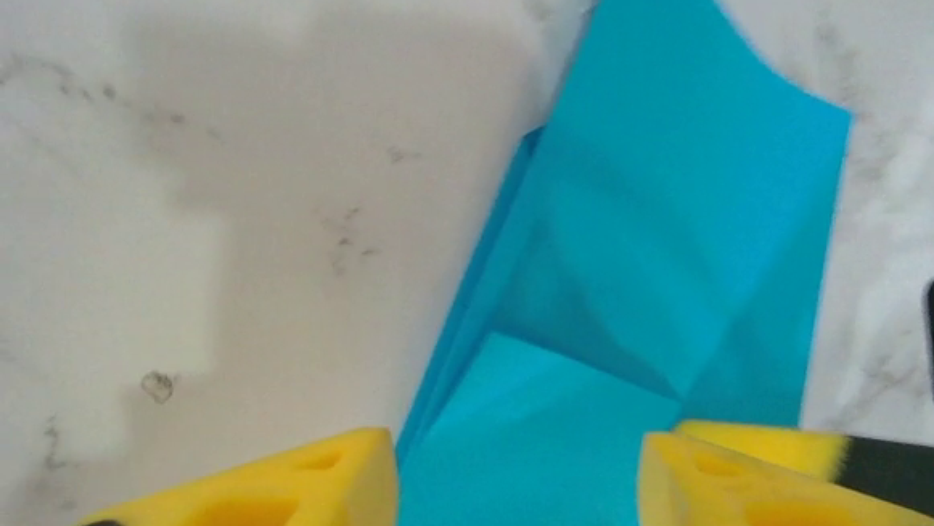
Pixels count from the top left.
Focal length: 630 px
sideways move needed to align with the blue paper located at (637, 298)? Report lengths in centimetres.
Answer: 3.0cm to the right to line up with the blue paper located at (637, 298).
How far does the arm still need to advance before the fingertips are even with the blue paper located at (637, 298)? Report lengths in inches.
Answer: Approximately 2.7in.
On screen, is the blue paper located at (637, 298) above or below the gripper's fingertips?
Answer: The blue paper located at (637, 298) appears above the gripper's fingertips in the photo.
